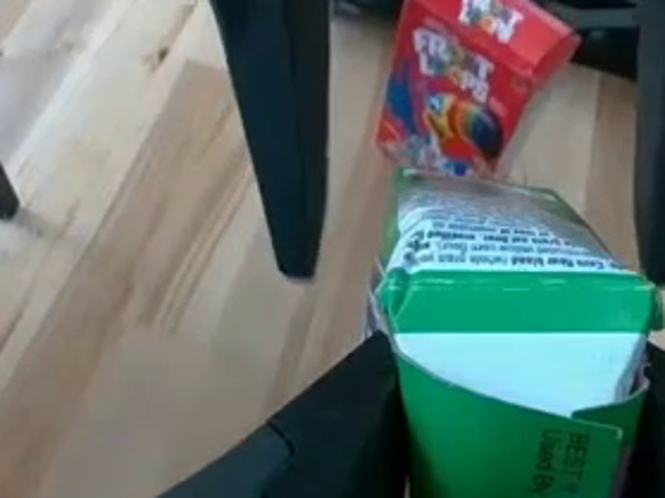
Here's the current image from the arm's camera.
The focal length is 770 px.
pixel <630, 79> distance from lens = 0.504 m
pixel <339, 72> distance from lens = 0.486 m
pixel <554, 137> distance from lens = 0.474 m
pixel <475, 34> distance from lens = 0.345 m
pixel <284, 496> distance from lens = 0.062 m
